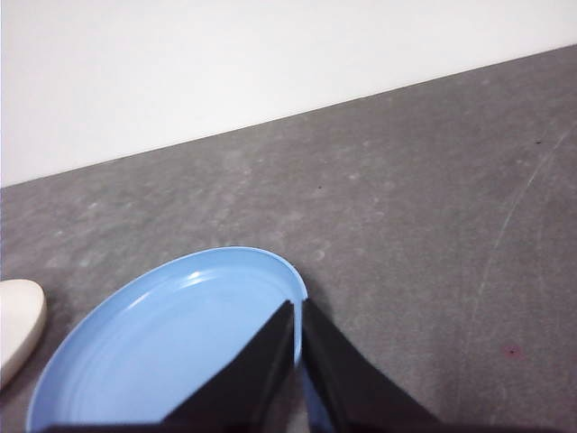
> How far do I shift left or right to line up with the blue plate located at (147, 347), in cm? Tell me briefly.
Probably 11.6 cm left.
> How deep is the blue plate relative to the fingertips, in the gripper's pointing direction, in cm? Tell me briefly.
Around 15.4 cm forward.
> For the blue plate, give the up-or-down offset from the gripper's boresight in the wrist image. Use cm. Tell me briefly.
Should be 13.8 cm down.
